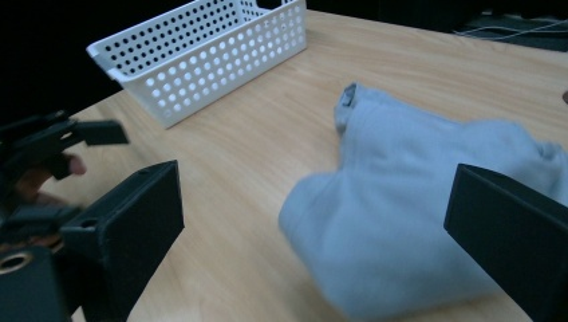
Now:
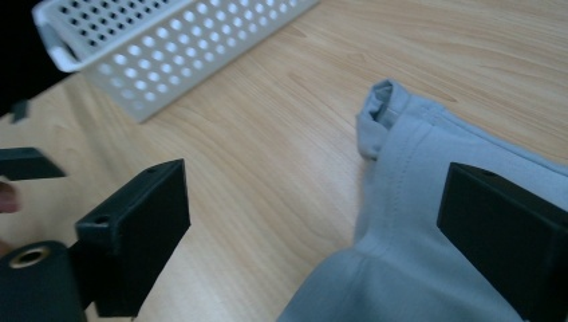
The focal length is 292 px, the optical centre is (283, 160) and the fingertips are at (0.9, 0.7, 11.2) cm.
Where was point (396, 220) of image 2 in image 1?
[360, 155]
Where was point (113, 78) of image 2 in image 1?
[154, 90]
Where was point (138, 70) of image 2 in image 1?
[172, 85]
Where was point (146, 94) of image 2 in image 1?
[175, 105]
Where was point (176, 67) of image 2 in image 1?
[199, 86]
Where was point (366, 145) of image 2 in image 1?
[340, 120]
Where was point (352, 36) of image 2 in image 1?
[331, 70]
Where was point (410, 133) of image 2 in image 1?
[366, 108]
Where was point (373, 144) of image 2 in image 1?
[343, 118]
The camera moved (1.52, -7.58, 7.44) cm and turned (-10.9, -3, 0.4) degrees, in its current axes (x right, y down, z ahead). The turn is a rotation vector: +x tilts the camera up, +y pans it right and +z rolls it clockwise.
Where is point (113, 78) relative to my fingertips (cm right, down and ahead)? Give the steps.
Same point in image 1: (154, 90)
Lens distortion: small
Corrected for the turn = (154, 90) rotated by (10.9, 3, -0.4) degrees = (163, 31)
Disparity in x = 163 - 113 = 50 px
Pixels from centre = 163 - 283 = -120 px
Depth = (focal length × move right - pixels from centre × move ahead) / disparity = (292 × 1.52 - (-120) × 7.44) / 50 = (443.84 - (-892.8)) / 50 = 1336.64 / 50 = 26.7 cm
Right of the camera ≈ -15.7 cm
Down from the camera ≈ -7.6 cm
From the fingertips = (right, down, depth) - fingertips = (-15.7, -7.6, 26.7) - (0.9, 0.7, 11.2) = (-16.6, -8.3, 15.5) cm
Is that point where the fingertips would close? no
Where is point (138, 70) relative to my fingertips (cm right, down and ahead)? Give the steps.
Same point in image 1: (172, 85)
Lens distortion: small
Corrected for the turn = (172, 85) rotated by (10.9, 3, -0.4) degrees = (181, 25)
Disparity in y = 25 - 70 = -45 px
Pixels from centre = 25 - 160 = -135 px
Depth = (focal length × move down - pixels from centre × move ahead) / disparity = (292 × (-7.58) - (-135) × 7.44) / (-45) = (-2213.36 - (-1004.4)) / (-45) = -1208.96 / (-45) = 26.9 cm
Right of the camera = (x - centre x) × depth / focal length = (138 - 283) × 26.9 / 292 = -13.4 cm
Down from the camera = (y - centre y) × depth / focal length = (70 - 160) × 26.9 / 292 = -8.3 cm
From the fingertips = (right, down, depth) - fingertips = (-13.4, -8.3, 26.9) - (0.9, 0.7, 11.2) = (-14.3, -9.0, 15.7) cm
Is that point where the fingertips would close? no
